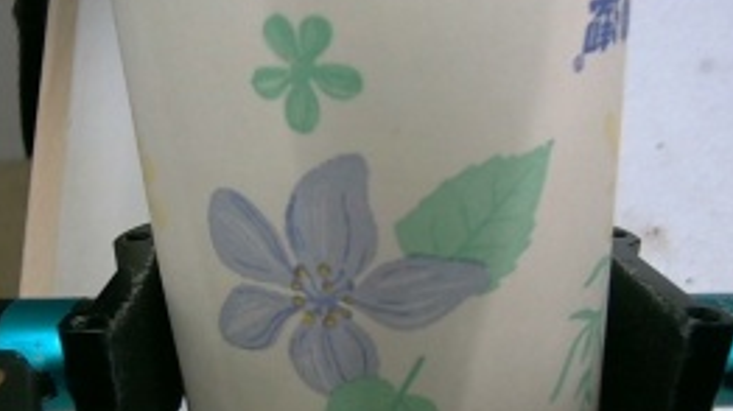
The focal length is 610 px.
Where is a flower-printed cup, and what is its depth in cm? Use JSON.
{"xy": [376, 96], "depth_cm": 5.9}
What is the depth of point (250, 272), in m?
0.07
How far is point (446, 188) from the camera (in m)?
0.06
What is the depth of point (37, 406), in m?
0.07
